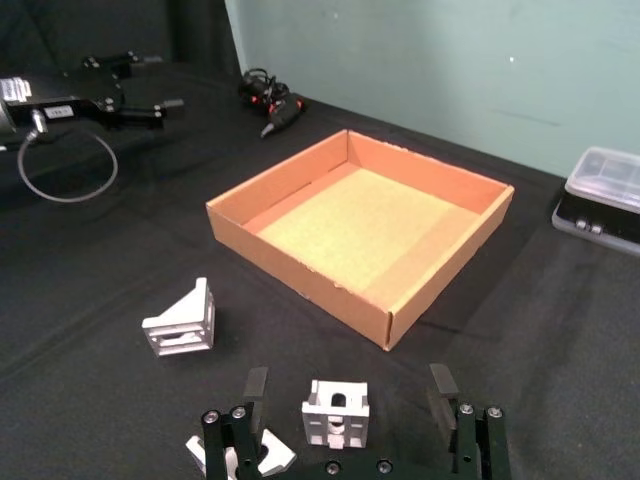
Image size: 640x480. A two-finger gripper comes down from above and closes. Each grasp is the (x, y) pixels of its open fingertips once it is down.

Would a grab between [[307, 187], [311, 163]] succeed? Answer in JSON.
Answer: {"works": false, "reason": "slips"}

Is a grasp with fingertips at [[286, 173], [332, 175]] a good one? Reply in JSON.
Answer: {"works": false, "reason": "off_balance"}

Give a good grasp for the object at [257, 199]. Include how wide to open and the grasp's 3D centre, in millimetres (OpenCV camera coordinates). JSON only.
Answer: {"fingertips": [[458, 229], [519, 234]], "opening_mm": 54, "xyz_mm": [154, -8, 357]}

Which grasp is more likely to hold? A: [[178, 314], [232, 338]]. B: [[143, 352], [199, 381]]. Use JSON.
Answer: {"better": "A", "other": "slips"}

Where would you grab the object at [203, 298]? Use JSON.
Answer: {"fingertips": [[135, 345], [232, 306]]}

